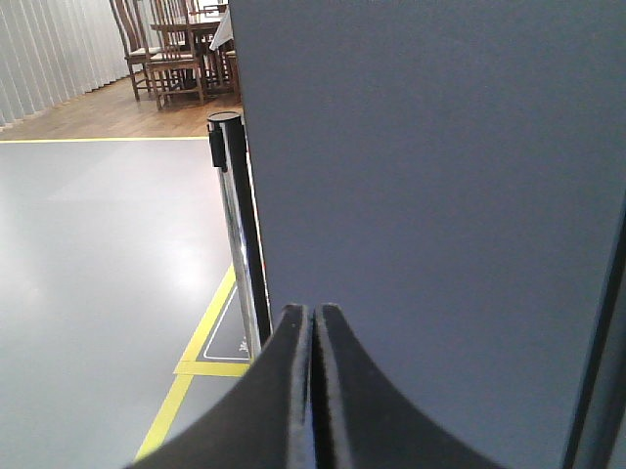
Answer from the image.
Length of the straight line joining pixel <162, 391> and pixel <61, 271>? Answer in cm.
Around 102.5 cm, point to point.
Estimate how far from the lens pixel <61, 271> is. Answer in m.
Depth: 2.194 m.
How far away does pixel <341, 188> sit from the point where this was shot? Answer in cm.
49.4 cm or so.
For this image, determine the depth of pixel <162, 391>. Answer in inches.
About 58.3 in from the camera.
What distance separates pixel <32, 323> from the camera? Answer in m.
Estimated at 1.863 m.
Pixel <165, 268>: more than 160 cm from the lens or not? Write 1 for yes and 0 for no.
1
